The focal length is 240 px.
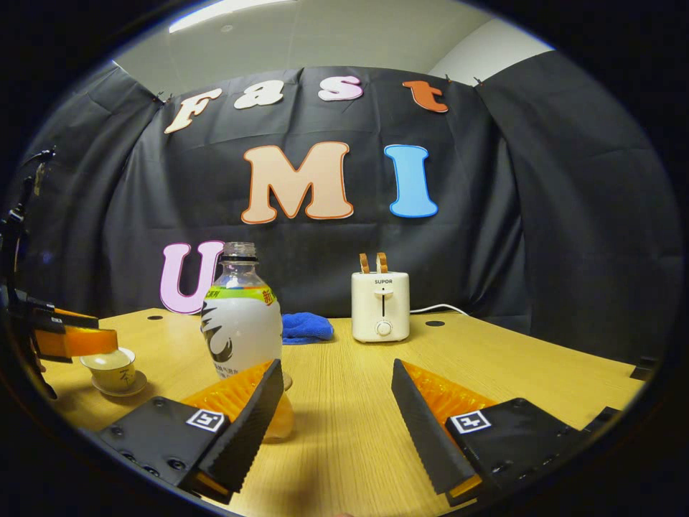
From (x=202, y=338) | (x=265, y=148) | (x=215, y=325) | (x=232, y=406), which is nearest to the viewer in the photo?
(x=232, y=406)

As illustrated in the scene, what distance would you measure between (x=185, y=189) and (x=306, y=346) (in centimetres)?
84.7

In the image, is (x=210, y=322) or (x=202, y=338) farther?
(x=202, y=338)

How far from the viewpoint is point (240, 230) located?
0.754 m

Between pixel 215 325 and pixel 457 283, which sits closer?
pixel 215 325

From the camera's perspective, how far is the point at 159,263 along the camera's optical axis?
74.5cm

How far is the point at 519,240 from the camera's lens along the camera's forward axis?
29.47 inches

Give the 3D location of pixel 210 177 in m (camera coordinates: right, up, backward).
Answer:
(-0.527, 0.366, -0.747)

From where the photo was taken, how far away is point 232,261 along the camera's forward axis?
16.7 cm

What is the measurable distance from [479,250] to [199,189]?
3.681ft

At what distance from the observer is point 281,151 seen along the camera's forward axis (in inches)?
28.76

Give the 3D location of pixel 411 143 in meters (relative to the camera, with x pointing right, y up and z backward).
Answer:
(0.260, 0.508, -0.762)

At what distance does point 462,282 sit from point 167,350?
3.021 feet

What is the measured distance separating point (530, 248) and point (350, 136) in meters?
0.869

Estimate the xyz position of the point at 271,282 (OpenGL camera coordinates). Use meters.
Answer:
(-0.250, -0.093, -0.757)

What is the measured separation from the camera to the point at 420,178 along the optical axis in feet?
2.494

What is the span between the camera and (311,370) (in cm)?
34.4

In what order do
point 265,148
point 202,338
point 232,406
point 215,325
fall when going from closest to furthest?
1. point 232,406
2. point 215,325
3. point 202,338
4. point 265,148

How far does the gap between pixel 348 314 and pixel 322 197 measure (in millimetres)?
453

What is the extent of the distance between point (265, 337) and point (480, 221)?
2.875 ft

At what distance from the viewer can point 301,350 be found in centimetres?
44.5

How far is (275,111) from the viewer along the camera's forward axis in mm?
741

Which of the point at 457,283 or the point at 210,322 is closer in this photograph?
the point at 210,322
